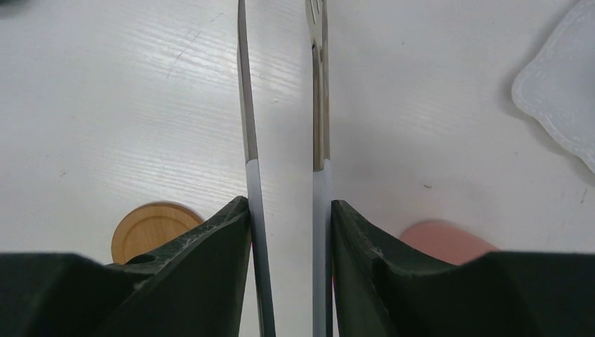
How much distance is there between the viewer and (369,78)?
0.254m

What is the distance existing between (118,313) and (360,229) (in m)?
0.075

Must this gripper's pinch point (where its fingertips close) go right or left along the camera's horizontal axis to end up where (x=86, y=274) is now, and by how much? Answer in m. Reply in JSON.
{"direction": "left", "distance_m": 0.023}

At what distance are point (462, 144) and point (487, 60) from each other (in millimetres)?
74

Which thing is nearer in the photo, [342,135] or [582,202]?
[342,135]

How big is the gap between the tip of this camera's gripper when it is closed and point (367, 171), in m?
0.138

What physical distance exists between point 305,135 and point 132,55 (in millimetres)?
155

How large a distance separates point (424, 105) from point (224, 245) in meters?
0.227

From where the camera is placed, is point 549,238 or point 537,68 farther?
point 549,238

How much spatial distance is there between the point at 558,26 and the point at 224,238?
0.318 m

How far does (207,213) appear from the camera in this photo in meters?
0.271

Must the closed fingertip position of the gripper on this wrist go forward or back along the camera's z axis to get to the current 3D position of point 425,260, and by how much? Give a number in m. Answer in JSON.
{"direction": "back", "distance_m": 0.076}

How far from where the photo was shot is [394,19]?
24.6cm

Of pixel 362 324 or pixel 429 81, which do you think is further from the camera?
pixel 429 81

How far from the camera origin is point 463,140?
0.268 meters

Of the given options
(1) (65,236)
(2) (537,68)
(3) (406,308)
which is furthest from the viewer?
(1) (65,236)

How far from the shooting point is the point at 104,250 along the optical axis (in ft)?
0.896

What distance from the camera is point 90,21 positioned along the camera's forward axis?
23.6 cm

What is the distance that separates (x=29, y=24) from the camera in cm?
23.5

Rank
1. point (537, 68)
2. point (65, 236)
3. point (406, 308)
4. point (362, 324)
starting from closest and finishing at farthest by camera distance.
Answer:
1. point (406, 308)
2. point (362, 324)
3. point (537, 68)
4. point (65, 236)

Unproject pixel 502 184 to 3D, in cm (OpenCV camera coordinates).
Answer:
(19.2, 1.6, 27.7)

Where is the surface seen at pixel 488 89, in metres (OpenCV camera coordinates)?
(0.168, -0.067, 0.260)

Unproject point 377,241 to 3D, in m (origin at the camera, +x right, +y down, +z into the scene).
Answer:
(0.025, 0.022, 0.091)

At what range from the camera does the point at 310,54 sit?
0.815 feet

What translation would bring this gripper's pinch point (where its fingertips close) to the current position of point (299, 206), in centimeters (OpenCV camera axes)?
(0.6, 1.7, 12.4)

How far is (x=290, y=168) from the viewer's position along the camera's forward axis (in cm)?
26.6

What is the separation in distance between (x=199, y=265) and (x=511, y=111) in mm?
296
